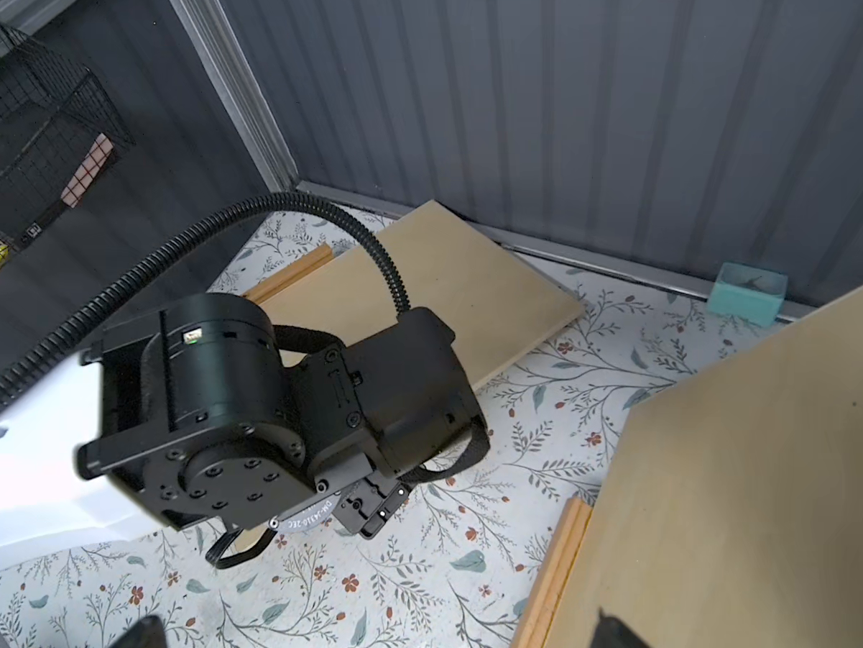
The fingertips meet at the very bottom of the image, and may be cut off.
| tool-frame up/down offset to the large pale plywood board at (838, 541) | Down: 6 centimetres. |
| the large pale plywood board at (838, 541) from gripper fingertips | 22 centimetres. |
